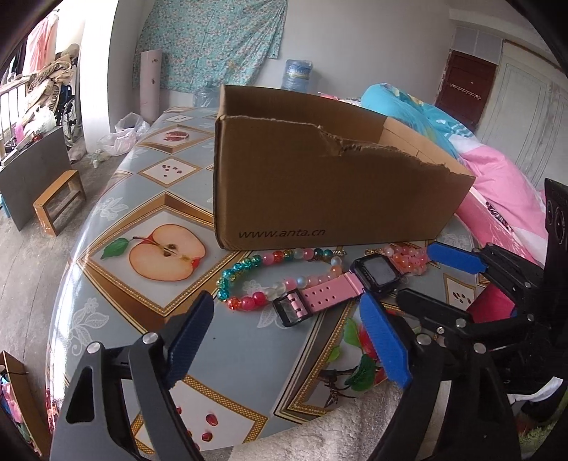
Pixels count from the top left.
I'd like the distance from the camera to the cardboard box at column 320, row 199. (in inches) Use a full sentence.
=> In this image, the depth of the cardboard box at column 320, row 199 is roughly 6.6 inches.
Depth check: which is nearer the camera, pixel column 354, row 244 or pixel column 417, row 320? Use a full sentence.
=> Of pixel column 354, row 244 and pixel column 417, row 320, the camera is closer to pixel column 417, row 320.
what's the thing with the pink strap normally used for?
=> worn on the wrist, like a watch
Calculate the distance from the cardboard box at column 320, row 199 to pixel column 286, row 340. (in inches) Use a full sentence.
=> The real-world distance between the cardboard box at column 320, row 199 and pixel column 286, row 340 is approximately 4.3 inches.
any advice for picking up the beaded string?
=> lift gently, don't snag or snap it
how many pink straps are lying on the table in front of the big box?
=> just one
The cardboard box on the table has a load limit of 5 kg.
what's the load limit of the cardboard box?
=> The cardboard box's load limit is 5 kg.
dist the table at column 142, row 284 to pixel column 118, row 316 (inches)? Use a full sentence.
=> As the crow flies, the table at column 142, row 284 to pixel column 118, row 316 is 1.3 inches.
